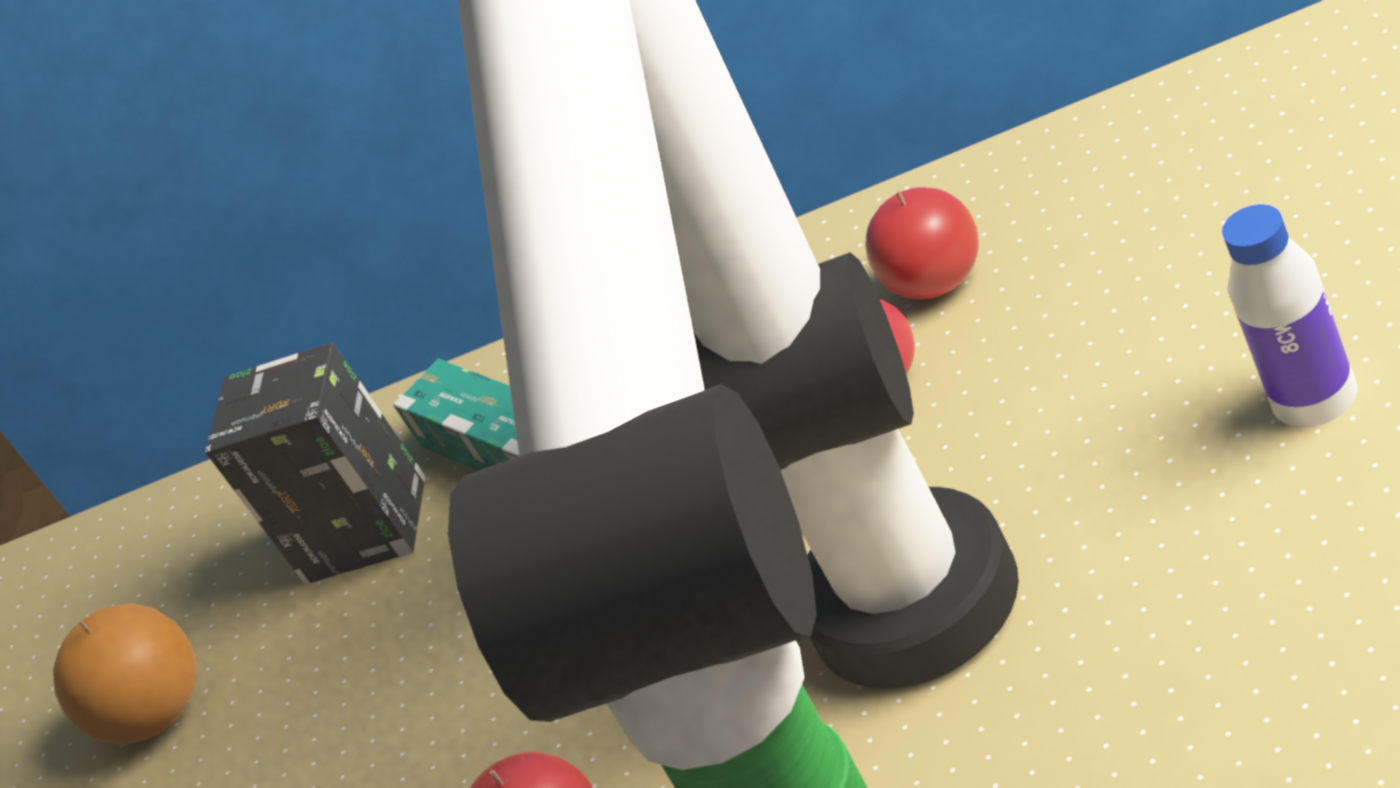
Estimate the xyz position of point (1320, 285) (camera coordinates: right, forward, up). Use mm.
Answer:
(308, 1256, 54)

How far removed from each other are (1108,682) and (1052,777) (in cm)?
5.9

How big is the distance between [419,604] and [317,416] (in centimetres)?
12.8

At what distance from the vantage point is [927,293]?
1473mm

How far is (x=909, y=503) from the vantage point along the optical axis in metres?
1.245

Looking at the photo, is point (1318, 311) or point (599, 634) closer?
point (599, 634)

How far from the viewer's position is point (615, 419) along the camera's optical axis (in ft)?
2.714

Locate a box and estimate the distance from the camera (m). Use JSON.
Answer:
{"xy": [317, 464], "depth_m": 1.478}

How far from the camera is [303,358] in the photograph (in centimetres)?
150.1

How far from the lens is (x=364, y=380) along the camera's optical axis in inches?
76.42

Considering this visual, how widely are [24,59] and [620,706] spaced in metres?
1.051

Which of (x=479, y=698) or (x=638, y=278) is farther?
(x=479, y=698)

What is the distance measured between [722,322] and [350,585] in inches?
17.73

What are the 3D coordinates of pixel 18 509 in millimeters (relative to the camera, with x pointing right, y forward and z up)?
(-939, 3488, -159)

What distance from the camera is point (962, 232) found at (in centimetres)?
146.2

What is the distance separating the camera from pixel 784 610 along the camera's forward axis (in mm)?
801

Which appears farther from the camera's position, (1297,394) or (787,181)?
(787,181)

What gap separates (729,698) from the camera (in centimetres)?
83.5
